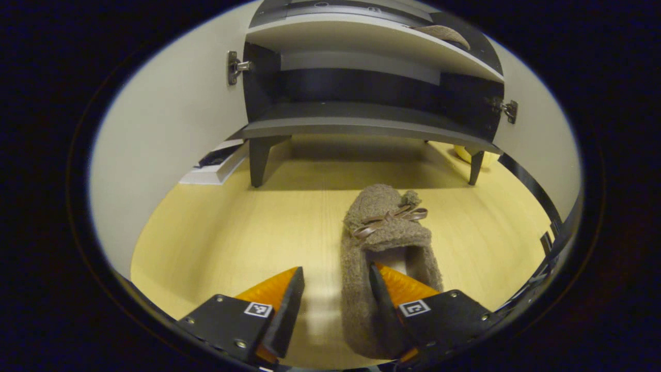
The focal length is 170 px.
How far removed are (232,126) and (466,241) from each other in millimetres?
375

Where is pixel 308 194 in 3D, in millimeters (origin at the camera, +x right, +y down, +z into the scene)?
(-36, 11, 259)

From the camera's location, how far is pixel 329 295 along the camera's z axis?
5.42 inches

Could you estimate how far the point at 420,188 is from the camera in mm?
271

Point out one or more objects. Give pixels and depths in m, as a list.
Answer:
- brown fuzzy shoe [384,243]: 0.125 m
- cabinet [361,124]: 0.192 m
- pale wooden floor [232,232]: 0.196 m

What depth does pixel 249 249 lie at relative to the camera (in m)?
0.178

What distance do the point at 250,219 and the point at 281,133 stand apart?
0.473ft

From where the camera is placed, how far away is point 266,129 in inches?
7.52

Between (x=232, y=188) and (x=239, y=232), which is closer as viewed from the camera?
(x=239, y=232)

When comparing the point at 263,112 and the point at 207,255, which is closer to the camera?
the point at 207,255

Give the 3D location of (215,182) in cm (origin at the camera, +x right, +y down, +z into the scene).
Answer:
(-23.8, -1.3, 27.9)

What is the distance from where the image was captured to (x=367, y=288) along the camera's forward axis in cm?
11.5

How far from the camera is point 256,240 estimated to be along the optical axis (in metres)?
0.189

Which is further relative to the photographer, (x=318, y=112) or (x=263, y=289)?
(x=318, y=112)

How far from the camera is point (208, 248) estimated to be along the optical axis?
0.171 meters

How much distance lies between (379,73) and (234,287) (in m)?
0.541

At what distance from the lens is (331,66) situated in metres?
0.297

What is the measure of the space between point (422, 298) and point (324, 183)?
0.781 ft
